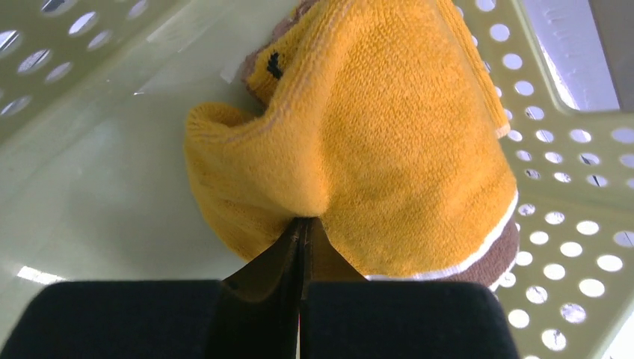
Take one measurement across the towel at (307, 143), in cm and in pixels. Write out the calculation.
Actual span ~ 12.8 cm
Edge pixels: (185, 143), (499, 143)
Span in the image = 499 - 185 = 314 px
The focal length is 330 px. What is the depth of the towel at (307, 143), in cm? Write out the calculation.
Distance from the camera = focal length * actual span / span in the image = 330 * 12.8 / 314 = 13.5 cm
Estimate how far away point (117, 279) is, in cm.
12.9
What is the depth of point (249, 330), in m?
0.046
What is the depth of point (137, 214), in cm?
12.7
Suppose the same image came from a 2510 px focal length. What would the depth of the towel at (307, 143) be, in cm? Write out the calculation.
Distance from the camera = focal length * actual span / span in the image = 2510 * 12.8 / 314 = 102.3 cm
